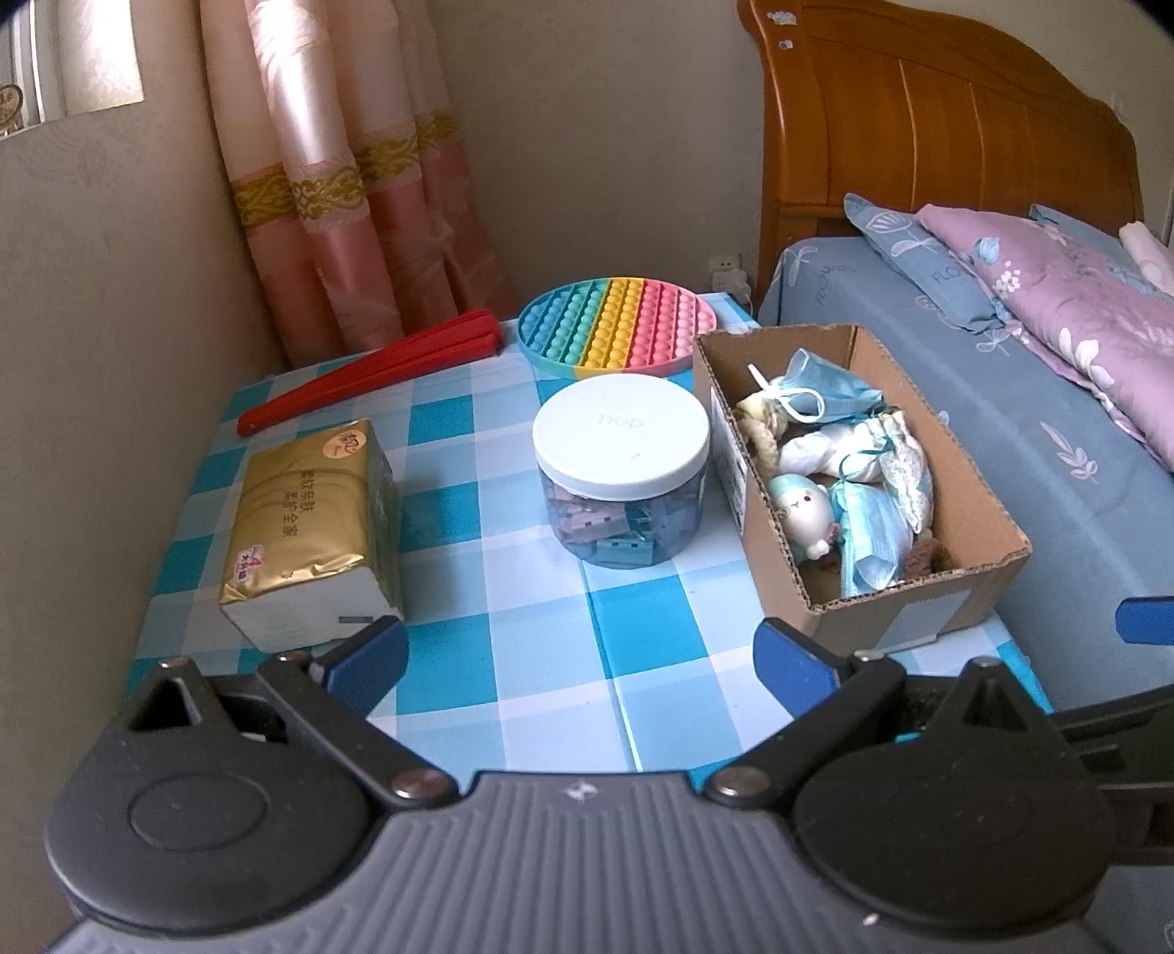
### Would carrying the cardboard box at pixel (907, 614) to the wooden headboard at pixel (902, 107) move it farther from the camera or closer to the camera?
Farther.

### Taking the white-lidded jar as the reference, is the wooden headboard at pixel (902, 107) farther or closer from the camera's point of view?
Farther.

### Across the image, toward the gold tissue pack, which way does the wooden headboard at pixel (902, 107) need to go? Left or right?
Left.

